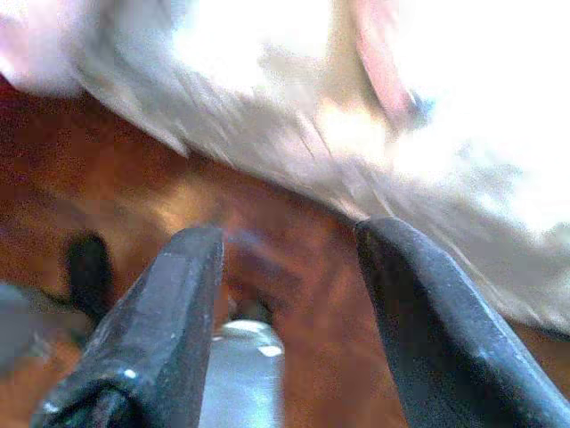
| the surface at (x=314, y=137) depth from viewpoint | 28.0 centimetres |
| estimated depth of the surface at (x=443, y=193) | 28.2 centimetres |
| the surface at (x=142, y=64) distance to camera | 28.4 centimetres |
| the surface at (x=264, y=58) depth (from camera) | 24.2 centimetres |
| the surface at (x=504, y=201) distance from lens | 26.5 centimetres |
